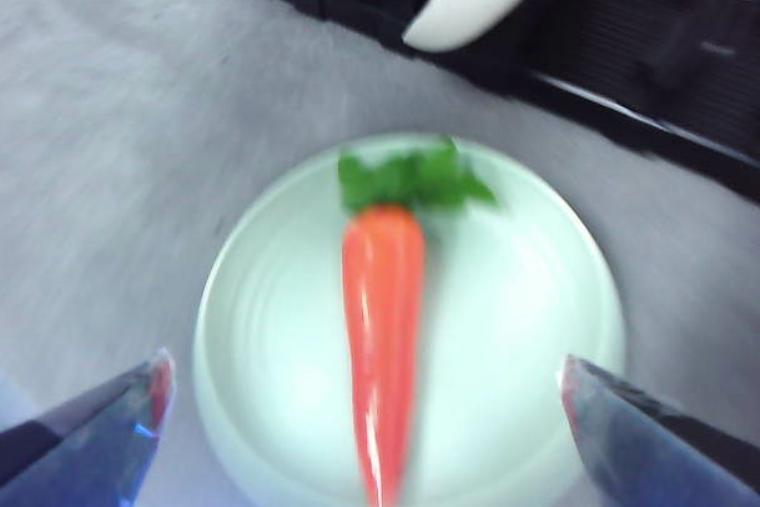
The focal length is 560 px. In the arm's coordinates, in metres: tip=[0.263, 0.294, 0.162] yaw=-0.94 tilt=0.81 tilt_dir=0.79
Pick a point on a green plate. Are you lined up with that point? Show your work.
Green plate: pixel (522, 337)
Going straight down, the gripper lands at: (419, 446)
Gap right in the picture ≈ 0.052 m
Gap up in the picture ≈ 0.050 m
Picture right, in the arm's axes = (cos(yaw), sin(yaw)) = (cos(-0.94), sin(-0.94)) = (0.590, -0.808)
Picture up, in the arm's axes = (-sin(yaw), cos(yaw)) = (0.808, 0.590)
Move = gap right * picture right + gap up * picture up = 0.052 * (0.590, -0.808) + 0.050 * (0.808, 0.590) = (0.071, -0.013) m
Target = tip + move = (0.263, 0.294) + (0.071, -0.013) = (0.334, 0.281) m
Distance to move = sqrt(0.071^2 + (-0.013)^2) = 0.072 m
Lined up (within 0.02 m)? 0.072 >= 0.02, so no
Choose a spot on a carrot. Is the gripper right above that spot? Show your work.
Carrot: pixel (381, 332)
Going straight down, the gripper lands at: (419, 446)
Gap right in the picture ≈ -0.014 m
Gap up in the picture ≈ 0.047 m
Picture right, in the arm's axes = (cos(yaw), sin(yaw)) = (cos(-0.94), sin(-0.94)) = (0.590, -0.808)
Picture up, in the arm's axes = (-sin(yaw), cos(yaw)) = (0.808, 0.590)
Move = gap right * picture right + gap up * picture up = -0.014 * (0.590, -0.808) + 0.047 * (0.808, 0.590) = (0.030, 0.039) m
Target = tip + move = (0.263, 0.294) + (0.030, 0.039) = (0.293, 0.333) m
Distance to move = sqrt(0.030^2 + 0.039^2) = 0.049 m
Lined up (within 0.02 m)? 0.049 >= 0.02, so no
